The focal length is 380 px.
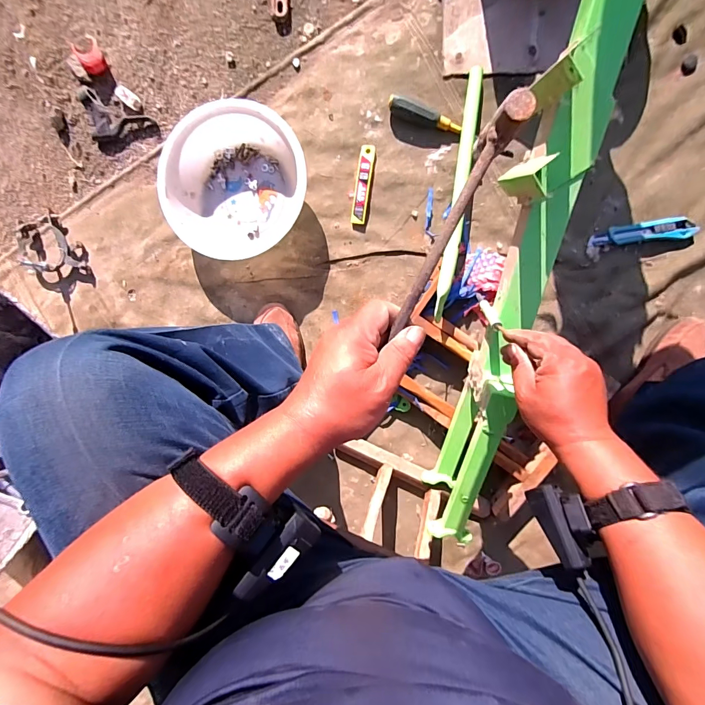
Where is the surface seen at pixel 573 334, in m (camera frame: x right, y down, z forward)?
(0.392, -0.032, 0.674)

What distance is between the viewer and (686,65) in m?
0.618

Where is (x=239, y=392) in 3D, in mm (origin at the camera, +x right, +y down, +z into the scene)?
(-124, 44, 410)

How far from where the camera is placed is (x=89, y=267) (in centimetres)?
72.7

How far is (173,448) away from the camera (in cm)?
29.5

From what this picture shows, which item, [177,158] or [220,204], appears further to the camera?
[220,204]

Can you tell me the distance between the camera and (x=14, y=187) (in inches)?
28.59

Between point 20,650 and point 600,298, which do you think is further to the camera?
point 600,298

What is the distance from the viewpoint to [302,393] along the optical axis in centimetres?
28.6

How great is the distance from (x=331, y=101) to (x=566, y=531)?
716 millimetres

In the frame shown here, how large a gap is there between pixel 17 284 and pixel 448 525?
0.915m

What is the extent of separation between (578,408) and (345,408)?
22.4 cm

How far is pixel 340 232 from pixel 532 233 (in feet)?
1.134

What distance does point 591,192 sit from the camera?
0.638 meters

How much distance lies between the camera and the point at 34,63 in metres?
0.681

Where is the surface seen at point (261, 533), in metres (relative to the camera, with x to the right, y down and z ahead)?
(-0.067, 0.133, 0.275)

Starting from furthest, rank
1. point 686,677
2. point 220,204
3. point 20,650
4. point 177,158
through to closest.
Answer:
point 220,204 > point 177,158 > point 686,677 > point 20,650

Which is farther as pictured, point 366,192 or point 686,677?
point 366,192

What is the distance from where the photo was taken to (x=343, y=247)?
692mm

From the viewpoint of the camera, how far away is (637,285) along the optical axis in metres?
0.644

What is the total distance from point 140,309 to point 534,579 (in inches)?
29.95

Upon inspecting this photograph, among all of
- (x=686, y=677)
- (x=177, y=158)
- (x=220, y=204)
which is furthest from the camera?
(x=220, y=204)

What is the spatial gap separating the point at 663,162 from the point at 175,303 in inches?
35.30
